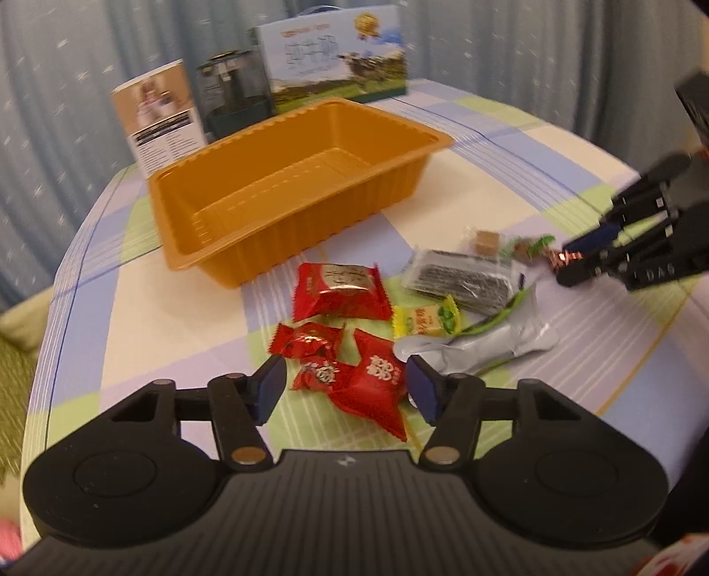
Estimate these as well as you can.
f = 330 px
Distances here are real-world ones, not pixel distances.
Distance (the point at x=142, y=146, the point at x=196, y=138) = 102 mm
nearer of the point at x=107, y=144 and the point at x=368, y=130 = The point at x=368, y=130
the point at x=548, y=320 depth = 204 mm
measured depth of the point at x=196, y=138 = 510 mm
estimated depth of the point at x=450, y=56 = 757 mm
